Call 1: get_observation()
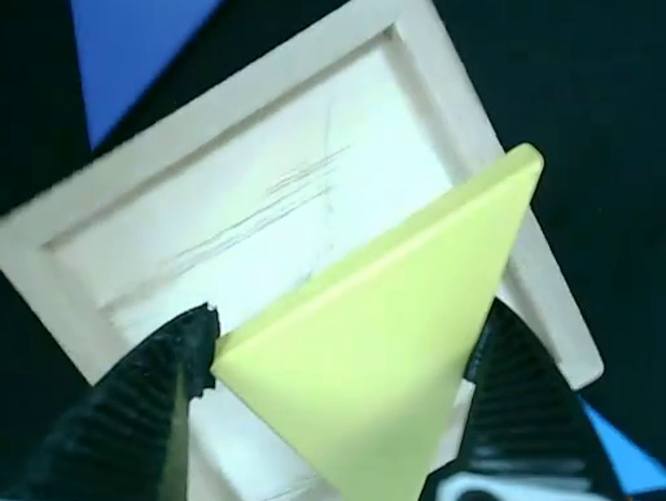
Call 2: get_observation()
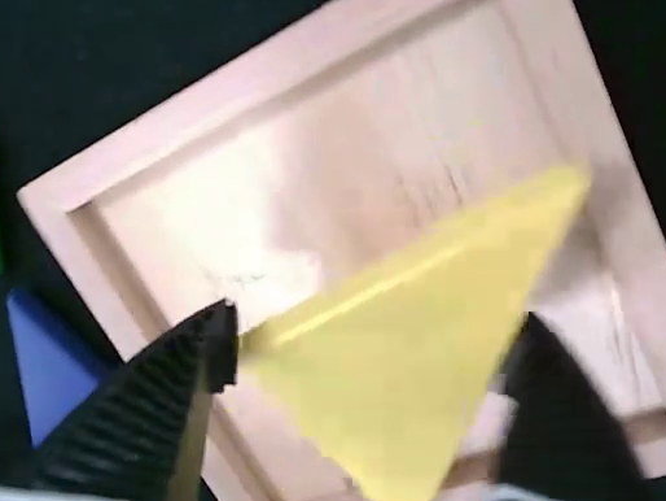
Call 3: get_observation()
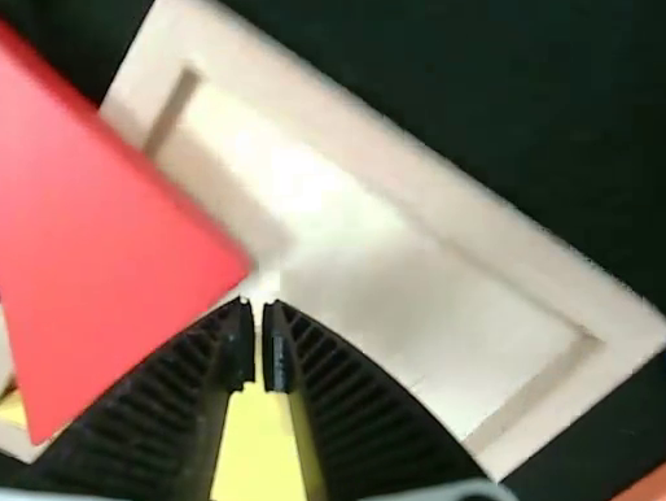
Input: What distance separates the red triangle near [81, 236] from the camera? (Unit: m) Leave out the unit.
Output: 0.116
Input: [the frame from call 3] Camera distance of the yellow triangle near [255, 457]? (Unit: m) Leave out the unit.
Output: 0.158
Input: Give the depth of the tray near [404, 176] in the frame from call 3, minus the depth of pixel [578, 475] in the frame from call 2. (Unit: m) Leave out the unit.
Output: 0.032
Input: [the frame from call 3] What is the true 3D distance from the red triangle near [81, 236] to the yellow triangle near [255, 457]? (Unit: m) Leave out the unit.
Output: 0.078
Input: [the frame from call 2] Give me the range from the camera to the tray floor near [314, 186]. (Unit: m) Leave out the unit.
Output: 0.136
